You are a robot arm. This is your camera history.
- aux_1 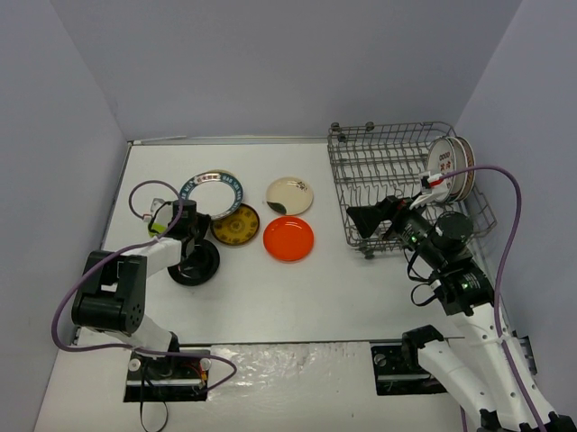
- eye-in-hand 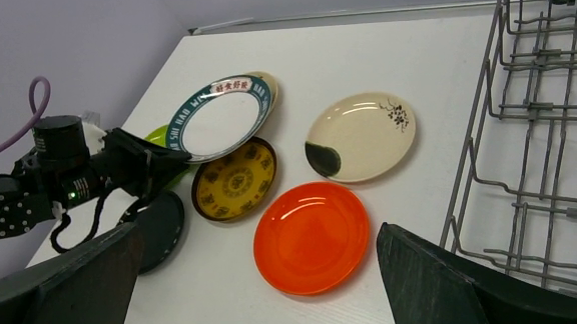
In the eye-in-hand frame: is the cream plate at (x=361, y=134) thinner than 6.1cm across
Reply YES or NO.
NO.
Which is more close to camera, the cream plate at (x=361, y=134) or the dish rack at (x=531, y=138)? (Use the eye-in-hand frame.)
dish rack
